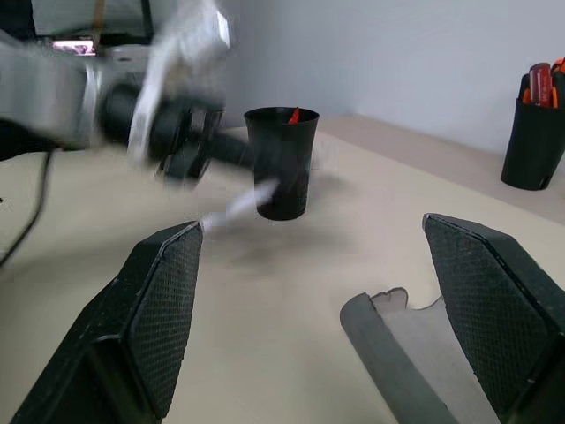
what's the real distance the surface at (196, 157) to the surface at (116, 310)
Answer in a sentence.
The real-world distance between the surface at (196, 157) and the surface at (116, 310) is approximately 20.6 centimetres.

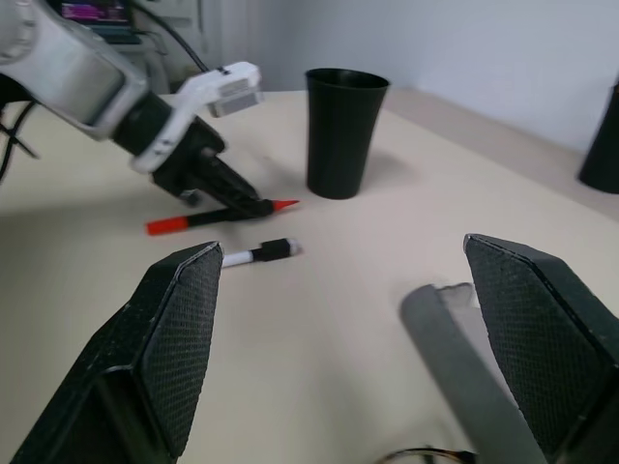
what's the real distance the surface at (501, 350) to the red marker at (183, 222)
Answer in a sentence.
The real-world distance between the surface at (501, 350) and the red marker at (183, 222) is approximately 28.8 centimetres.

